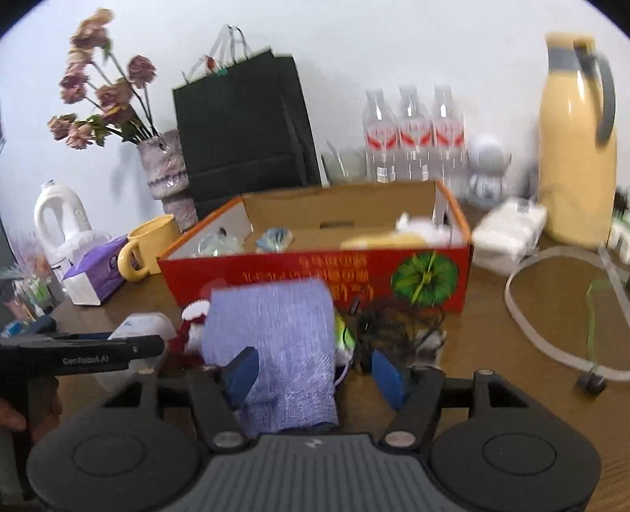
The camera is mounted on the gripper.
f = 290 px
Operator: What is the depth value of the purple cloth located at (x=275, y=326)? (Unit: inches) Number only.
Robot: 7.6
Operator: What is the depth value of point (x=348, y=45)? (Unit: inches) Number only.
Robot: 16.6
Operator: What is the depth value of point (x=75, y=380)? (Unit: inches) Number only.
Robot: 9.8
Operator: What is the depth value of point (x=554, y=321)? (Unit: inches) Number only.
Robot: 8.1
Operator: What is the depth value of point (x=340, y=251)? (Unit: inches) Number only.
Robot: 9.4
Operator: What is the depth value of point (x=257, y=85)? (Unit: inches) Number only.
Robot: 16.4
